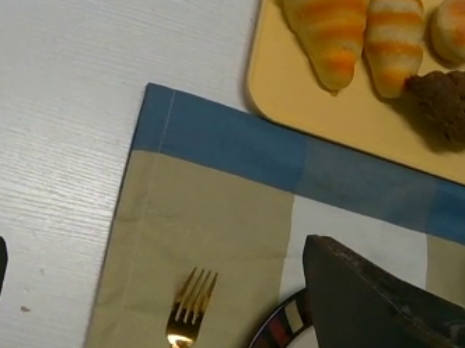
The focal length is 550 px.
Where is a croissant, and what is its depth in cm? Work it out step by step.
Position in the image: (394, 31)
Endpoints: (365, 31), (423, 34)
Size in pixels = √((423 - 365)² + (34 - 31)²) = 58 px
True size ≈ 5.3 cm
Distance from the camera = focal length · true size / size in pixels = 550 · 5.3 / 58 = 50.3 cm
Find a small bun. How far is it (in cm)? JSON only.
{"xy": [462, 30], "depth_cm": 52.3}
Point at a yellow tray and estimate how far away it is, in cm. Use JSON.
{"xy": [350, 116], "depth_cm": 50.9}
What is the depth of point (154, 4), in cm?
47.4
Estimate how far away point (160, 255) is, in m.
0.434
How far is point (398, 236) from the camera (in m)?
0.498
